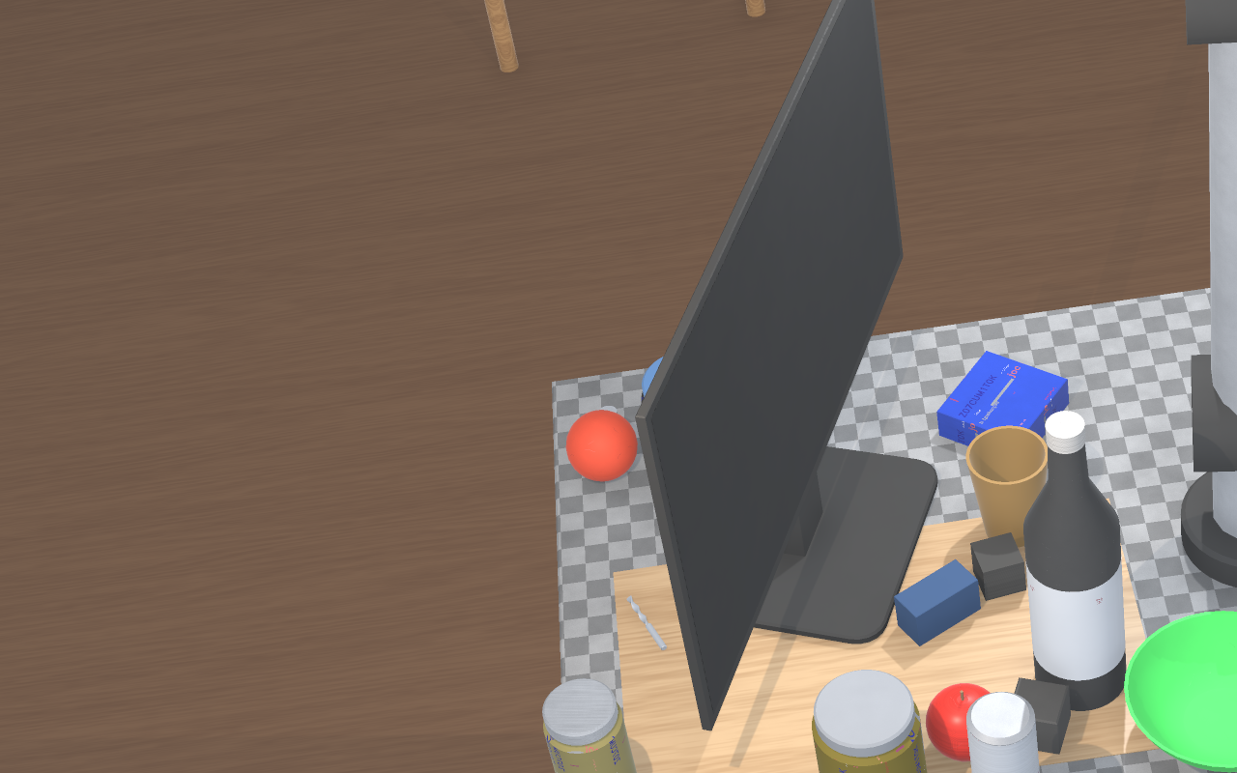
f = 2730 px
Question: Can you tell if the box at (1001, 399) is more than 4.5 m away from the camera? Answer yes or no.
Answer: no

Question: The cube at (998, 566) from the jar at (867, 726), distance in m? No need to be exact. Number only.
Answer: 0.3

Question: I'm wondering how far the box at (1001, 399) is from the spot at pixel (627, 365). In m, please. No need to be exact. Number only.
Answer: 1.1

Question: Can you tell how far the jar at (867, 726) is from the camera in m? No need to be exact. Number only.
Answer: 2.1

